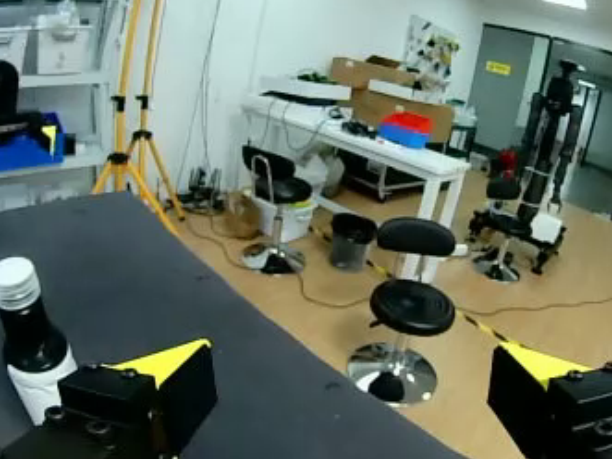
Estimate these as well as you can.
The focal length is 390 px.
Q: Tell me: pixel column 439, row 200 or the bottle at pixel column 34, row 341, which is nearer the camera?
A: The bottle at pixel column 34, row 341
Q: is pixel column 36, row 321 closer than 200 mm to the camera
A: No
Q: What's the depth of pixel column 61, row 258 in this frame?
A: 592 mm
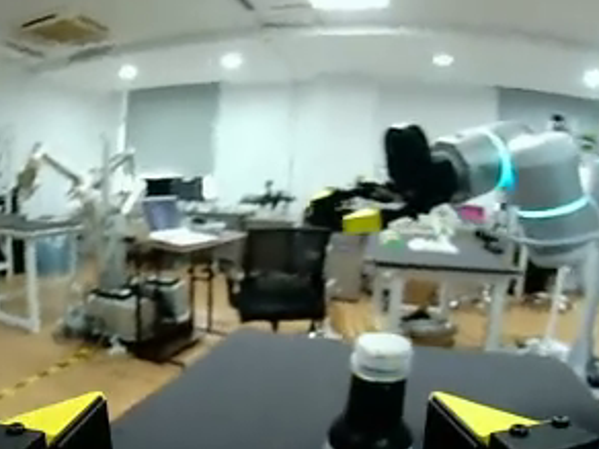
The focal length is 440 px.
Q: Tell me: pixel column 462, row 183 or the bottle at pixel column 364, row 447, which is nearer the camera?
A: The bottle at pixel column 364, row 447
Q: is pixel column 3, row 316 closer than 1500 mm to the camera
A: No
Q: What's the depth of pixel column 511, row 62 in this frame?
A: 2886 mm
